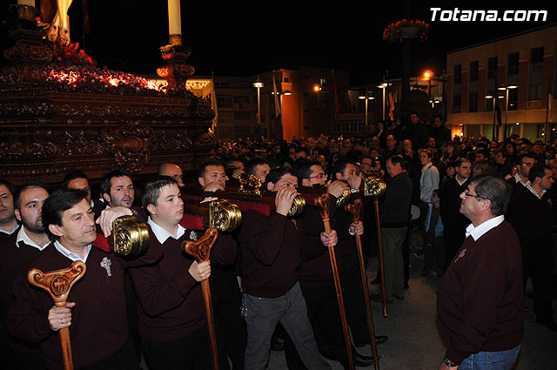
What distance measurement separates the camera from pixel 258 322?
384 cm

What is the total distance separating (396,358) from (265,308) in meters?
2.13

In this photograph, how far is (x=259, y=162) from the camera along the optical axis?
5.67 meters

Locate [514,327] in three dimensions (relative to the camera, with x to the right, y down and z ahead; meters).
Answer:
(1.77, 1.07, 3.06)

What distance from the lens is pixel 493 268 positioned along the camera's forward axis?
2.93 metres

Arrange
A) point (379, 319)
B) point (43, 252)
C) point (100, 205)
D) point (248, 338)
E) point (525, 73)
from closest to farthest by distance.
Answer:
1. point (43, 252)
2. point (248, 338)
3. point (100, 205)
4. point (379, 319)
5. point (525, 73)

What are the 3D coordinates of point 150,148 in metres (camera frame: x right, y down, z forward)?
(-1.88, -0.53, 5.97)

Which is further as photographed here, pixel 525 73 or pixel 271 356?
pixel 525 73

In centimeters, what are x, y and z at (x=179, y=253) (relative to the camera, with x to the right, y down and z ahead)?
(-79, 55, 326)

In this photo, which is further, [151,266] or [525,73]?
[525,73]

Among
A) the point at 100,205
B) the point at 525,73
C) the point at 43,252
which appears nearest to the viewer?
the point at 43,252

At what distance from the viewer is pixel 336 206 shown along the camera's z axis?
4395 mm

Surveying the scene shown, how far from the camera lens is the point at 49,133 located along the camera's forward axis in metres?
4.91

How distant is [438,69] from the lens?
46.3m

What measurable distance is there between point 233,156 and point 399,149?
471cm

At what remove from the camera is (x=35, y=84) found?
4766mm

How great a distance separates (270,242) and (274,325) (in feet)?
3.06

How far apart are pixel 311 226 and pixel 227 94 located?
46.3m

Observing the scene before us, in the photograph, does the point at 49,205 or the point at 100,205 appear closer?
the point at 49,205

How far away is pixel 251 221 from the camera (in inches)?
149

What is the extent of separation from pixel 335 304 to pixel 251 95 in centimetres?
4796

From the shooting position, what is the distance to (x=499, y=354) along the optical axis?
3.04 meters

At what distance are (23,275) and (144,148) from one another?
332 centimetres
